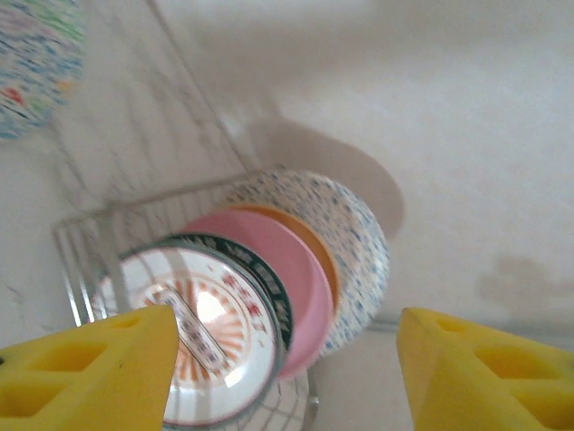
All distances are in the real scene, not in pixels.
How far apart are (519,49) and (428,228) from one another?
0.316 metres

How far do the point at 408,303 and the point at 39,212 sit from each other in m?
0.765

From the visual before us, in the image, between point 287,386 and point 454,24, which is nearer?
point 454,24

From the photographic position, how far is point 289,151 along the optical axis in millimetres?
559

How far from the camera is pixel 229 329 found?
1.019ft

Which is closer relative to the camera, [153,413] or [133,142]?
[153,413]

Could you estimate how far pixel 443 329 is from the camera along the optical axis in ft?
0.256

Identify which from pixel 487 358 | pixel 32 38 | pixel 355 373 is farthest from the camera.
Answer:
pixel 355 373

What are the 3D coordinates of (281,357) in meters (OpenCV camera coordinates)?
(-0.005, 0.125, 0.313)

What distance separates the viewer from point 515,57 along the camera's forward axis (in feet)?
1.227

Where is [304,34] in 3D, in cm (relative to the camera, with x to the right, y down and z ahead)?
(2.0, -21.2, 41.3)

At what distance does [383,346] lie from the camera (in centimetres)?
90.0

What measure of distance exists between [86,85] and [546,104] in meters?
0.498

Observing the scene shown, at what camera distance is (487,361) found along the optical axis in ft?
0.233

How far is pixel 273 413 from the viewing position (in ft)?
2.193

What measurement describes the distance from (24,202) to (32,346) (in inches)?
11.04

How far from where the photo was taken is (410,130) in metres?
0.474

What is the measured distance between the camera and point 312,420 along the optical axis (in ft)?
2.746

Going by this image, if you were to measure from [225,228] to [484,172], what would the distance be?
376mm

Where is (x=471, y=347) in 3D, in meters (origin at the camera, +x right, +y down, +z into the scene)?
(0.037, 0.026, 0.070)

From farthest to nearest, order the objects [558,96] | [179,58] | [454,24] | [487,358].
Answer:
[179,58] > [558,96] > [454,24] > [487,358]

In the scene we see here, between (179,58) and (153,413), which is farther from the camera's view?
(179,58)

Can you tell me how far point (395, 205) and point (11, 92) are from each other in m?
0.516
